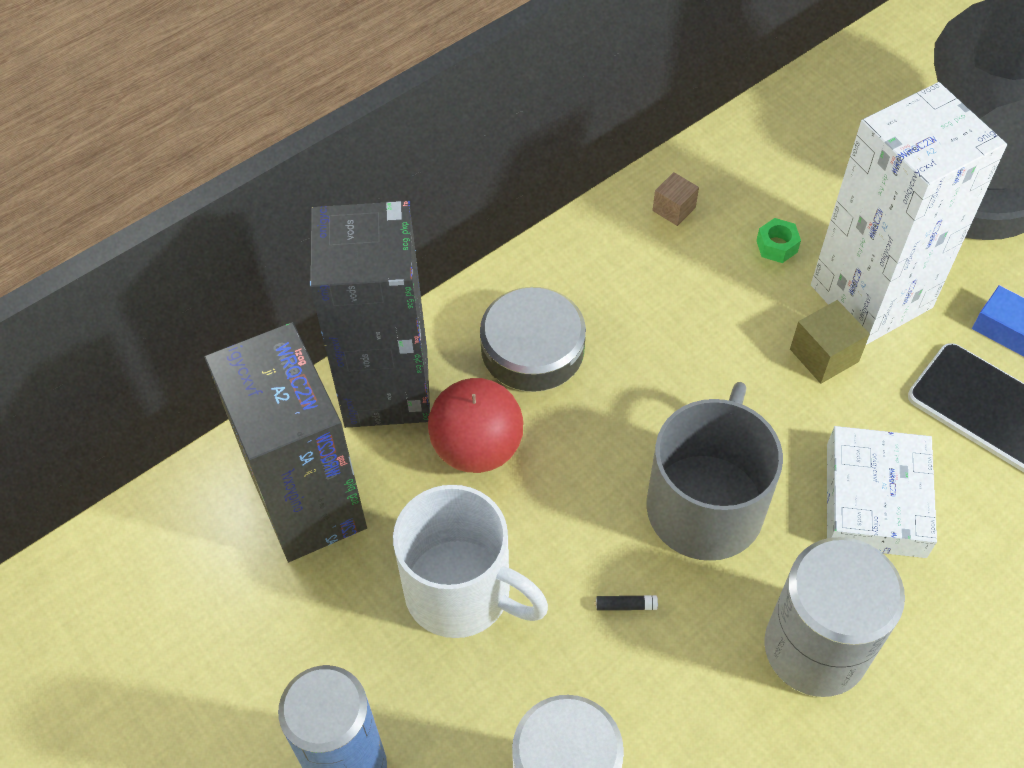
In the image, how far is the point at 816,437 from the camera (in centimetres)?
100.8

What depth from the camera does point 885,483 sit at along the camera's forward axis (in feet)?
3.125

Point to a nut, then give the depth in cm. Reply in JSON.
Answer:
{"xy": [781, 232], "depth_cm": 110.8}

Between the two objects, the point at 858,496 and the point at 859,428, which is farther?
the point at 859,428

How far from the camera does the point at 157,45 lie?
212.6 cm

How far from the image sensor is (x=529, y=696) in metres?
0.899

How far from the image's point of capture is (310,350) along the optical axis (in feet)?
3.934

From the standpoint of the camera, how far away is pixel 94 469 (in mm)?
1108

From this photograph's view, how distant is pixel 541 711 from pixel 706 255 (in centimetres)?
48.0

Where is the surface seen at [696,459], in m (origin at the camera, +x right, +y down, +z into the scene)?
(0.143, 0.059, 0.994)

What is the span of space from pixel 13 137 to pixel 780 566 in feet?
5.072

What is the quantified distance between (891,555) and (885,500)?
0.043 meters

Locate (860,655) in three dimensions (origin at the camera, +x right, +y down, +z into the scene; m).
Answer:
(0.225, 0.175, 0.826)

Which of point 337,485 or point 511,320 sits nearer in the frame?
point 337,485

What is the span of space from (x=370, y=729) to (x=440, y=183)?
53.8cm

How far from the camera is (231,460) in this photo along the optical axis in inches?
39.49

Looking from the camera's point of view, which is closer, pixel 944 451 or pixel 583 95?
pixel 944 451

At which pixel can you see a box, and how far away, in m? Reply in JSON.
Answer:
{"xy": [905, 208], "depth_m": 0.921}

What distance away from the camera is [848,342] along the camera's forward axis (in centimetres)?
100.7
